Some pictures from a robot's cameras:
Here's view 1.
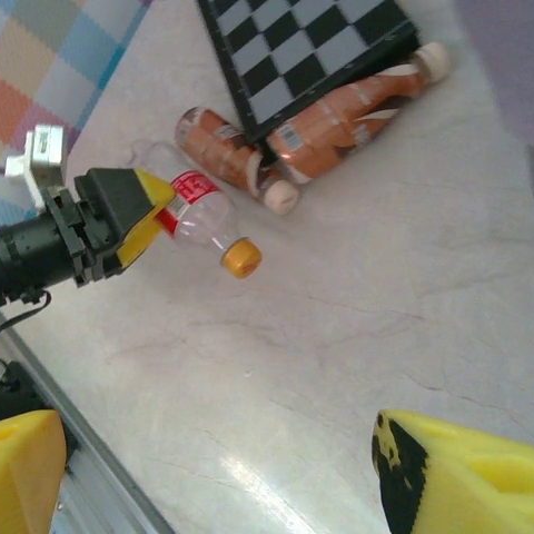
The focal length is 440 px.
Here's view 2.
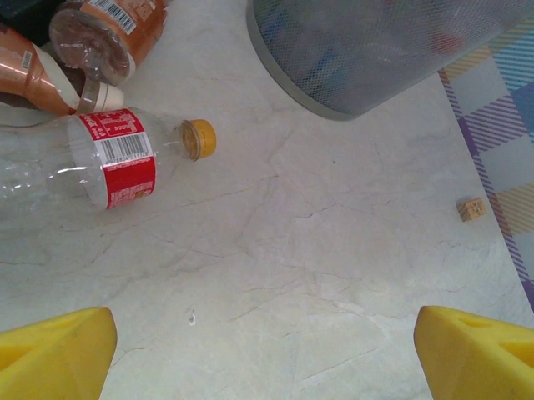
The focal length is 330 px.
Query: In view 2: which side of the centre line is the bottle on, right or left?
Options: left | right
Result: left
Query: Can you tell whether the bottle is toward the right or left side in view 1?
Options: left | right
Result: right
